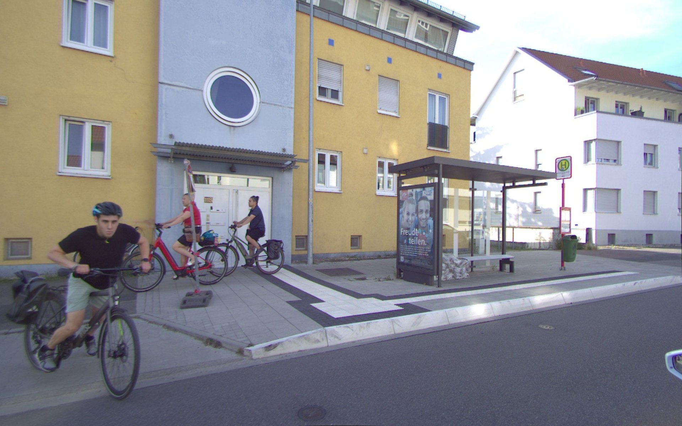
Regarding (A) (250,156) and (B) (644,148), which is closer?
(A) (250,156)

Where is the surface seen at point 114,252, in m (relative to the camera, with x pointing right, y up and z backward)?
(-2.17, -0.33, -3.31)

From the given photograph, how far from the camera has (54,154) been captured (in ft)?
25.7

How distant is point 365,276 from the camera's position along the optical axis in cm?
824

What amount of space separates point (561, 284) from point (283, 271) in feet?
19.7

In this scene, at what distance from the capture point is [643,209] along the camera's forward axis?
70.6ft

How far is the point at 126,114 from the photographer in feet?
27.8

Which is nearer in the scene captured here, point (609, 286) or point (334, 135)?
point (609, 286)

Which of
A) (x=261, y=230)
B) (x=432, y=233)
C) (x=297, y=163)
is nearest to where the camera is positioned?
(x=432, y=233)

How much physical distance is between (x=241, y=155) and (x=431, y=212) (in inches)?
202

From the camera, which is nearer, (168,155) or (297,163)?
(168,155)

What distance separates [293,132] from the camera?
1073 cm

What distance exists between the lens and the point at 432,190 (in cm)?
718

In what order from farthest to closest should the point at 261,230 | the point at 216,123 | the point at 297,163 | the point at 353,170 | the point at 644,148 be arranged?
the point at 644,148 > the point at 353,170 > the point at 297,163 > the point at 216,123 > the point at 261,230

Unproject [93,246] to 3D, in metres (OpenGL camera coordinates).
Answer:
(-2.27, -0.27, -3.17)

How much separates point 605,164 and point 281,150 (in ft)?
68.2

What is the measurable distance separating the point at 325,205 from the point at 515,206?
61.3 feet

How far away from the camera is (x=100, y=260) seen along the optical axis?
3.24 metres

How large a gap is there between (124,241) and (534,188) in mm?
25350

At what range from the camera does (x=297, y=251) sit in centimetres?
1077

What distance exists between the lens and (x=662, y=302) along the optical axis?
6381 millimetres

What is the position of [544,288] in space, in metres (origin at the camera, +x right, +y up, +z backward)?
(3.85, -1.34, -6.71)

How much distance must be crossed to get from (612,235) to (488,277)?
18.0 meters
